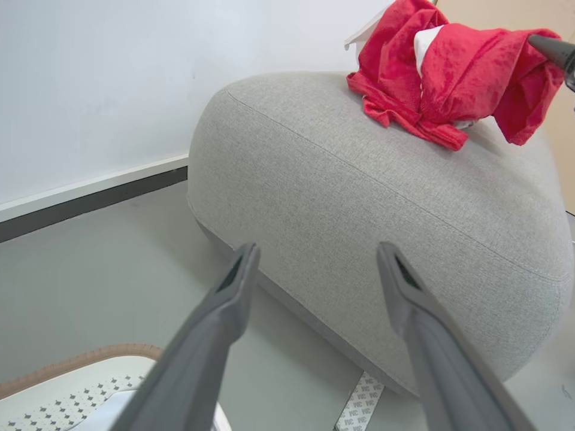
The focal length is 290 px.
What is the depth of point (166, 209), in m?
0.659
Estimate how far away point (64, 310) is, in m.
0.431
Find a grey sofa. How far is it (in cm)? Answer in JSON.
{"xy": [375, 197], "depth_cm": 33.1}
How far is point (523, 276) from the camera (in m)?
0.291
